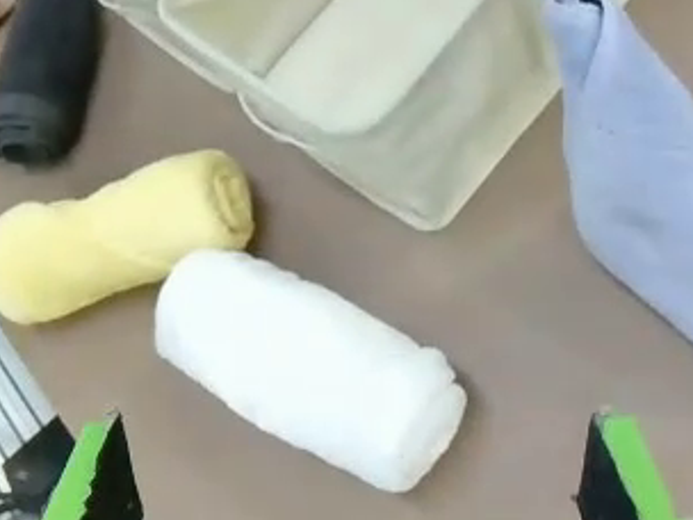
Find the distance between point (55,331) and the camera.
26.3 in
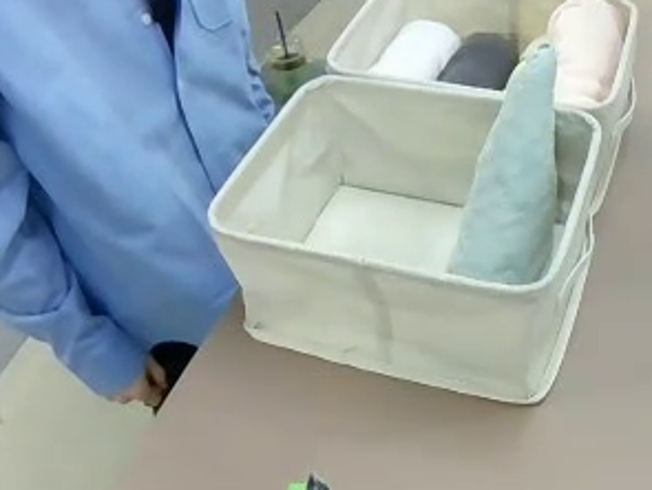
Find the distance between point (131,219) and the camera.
31.1 in
